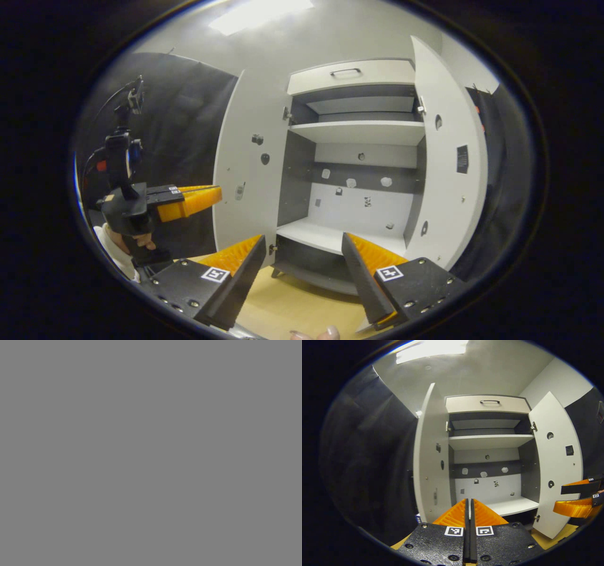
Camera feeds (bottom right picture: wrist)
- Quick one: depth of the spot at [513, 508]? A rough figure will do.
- 40 cm
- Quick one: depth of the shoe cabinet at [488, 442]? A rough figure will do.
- 54 cm
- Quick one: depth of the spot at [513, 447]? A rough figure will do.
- 65 cm
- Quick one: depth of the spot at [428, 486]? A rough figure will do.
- 22 cm
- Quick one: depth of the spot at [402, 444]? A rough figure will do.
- 90 cm
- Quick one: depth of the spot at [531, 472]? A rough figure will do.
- 47 cm
